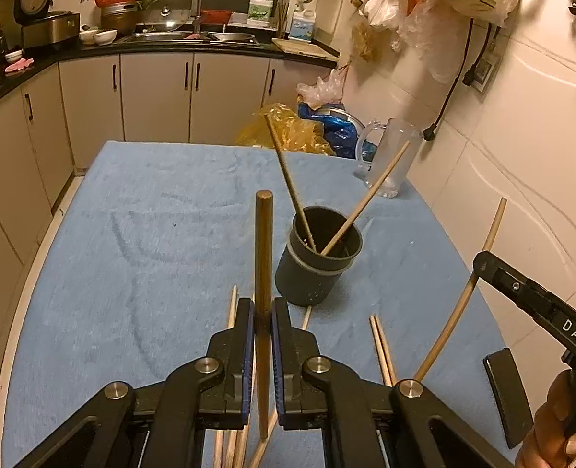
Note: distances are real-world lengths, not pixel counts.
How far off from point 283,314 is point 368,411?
0.173ft

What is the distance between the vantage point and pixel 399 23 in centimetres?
71.9

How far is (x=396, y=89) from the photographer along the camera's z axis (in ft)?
2.854

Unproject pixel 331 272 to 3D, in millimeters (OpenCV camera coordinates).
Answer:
(46, 40, 309)

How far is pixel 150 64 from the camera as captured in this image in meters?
1.101

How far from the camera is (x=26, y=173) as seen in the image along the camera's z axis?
85.5cm

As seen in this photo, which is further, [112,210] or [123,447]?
[112,210]

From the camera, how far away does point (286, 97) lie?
1.378 metres

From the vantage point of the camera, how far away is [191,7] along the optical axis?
1365 millimetres

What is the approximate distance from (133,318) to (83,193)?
0.251 metres

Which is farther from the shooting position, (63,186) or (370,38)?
(63,186)

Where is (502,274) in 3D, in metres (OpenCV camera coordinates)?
(0.143, 0.027, 0.157)

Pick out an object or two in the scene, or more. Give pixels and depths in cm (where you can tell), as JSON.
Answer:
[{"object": "dark round utensil cup", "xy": [315, 266], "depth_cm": 30.3}, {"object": "wall", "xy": [553, 151]}, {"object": "blue cloth", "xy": [150, 256], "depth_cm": 35.2}, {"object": "dark phone", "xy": [507, 395]}, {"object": "dark wooden chopstick", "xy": [264, 256], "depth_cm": 10.3}]

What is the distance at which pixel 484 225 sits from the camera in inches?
22.66

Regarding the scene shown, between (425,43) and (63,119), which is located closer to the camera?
(425,43)

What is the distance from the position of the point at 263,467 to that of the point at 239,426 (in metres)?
0.218

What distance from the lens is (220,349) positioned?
0.089m

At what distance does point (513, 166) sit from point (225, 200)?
0.598 meters
